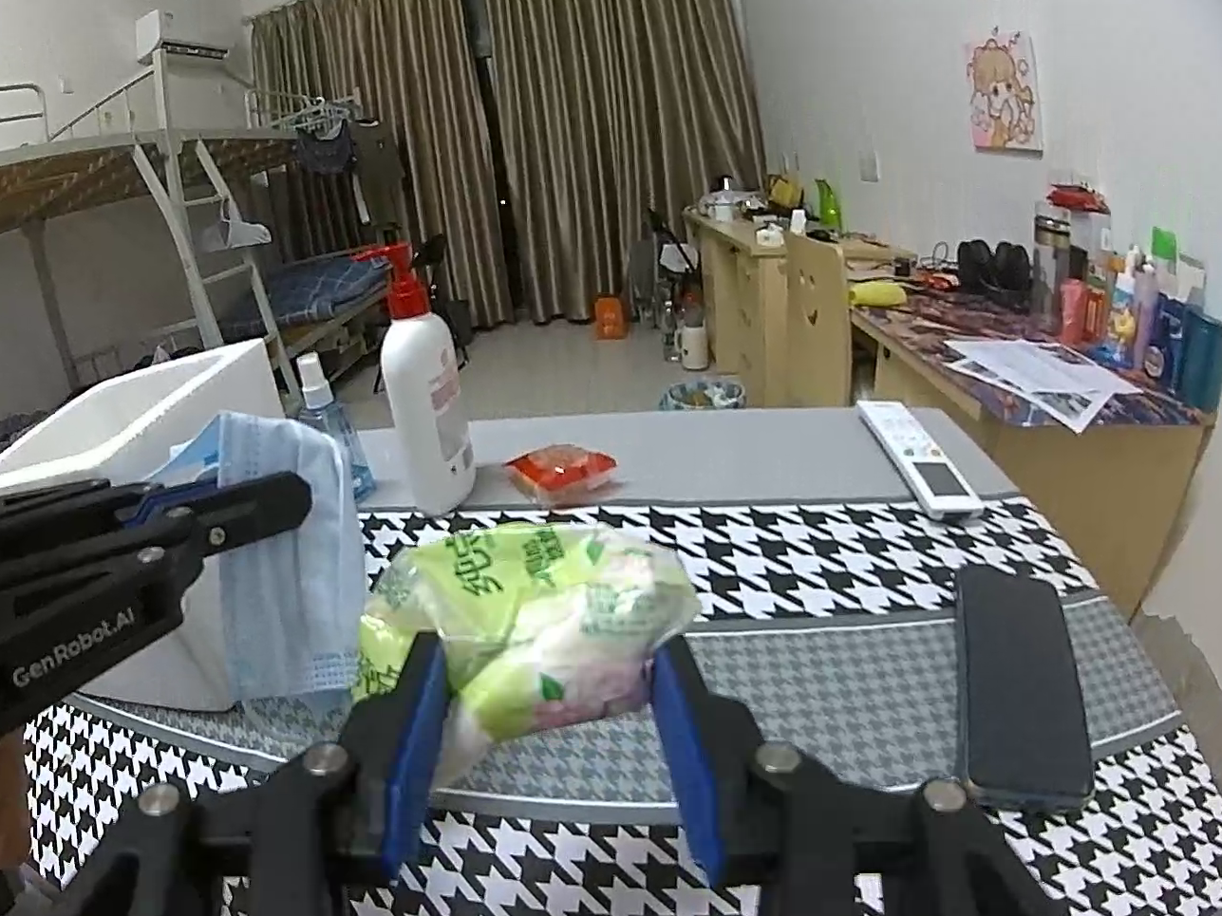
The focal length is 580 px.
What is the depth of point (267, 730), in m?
0.265
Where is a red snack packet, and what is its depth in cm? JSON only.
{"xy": [564, 470], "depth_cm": 42.0}
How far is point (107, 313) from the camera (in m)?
2.197
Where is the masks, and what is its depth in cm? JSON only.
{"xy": [284, 555], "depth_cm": 17.0}
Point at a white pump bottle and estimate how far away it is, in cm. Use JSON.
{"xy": [426, 403], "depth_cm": 39.1}
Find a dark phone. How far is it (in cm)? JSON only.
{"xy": [1020, 688], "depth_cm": 20.6}
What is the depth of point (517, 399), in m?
2.676
